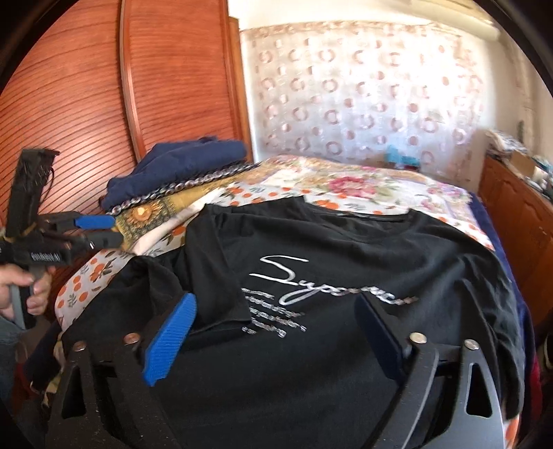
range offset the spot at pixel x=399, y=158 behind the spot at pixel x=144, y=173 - 131.4 cm
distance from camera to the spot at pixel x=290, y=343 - 19.4 cm
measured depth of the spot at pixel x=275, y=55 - 160.1 cm
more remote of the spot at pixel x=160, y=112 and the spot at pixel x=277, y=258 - the spot at pixel x=160, y=112
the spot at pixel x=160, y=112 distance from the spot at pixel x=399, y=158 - 189.6 cm
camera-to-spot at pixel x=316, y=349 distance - 18.6 cm
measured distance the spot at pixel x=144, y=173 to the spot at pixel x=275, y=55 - 215.4 cm
